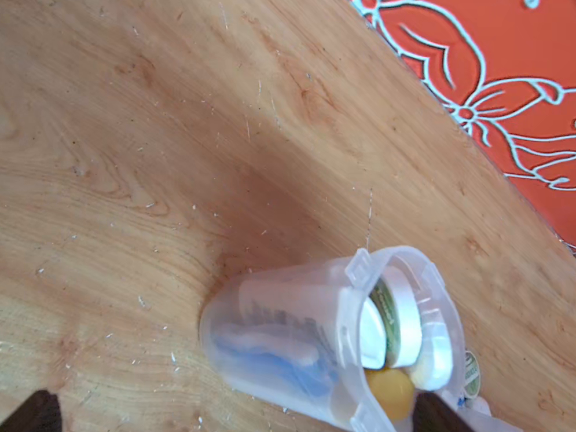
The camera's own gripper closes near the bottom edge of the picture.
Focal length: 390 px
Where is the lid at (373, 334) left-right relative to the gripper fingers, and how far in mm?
64 millimeters right
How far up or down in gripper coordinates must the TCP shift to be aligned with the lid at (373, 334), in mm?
57 millimeters down
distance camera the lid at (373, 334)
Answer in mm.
roughly 192 millimeters
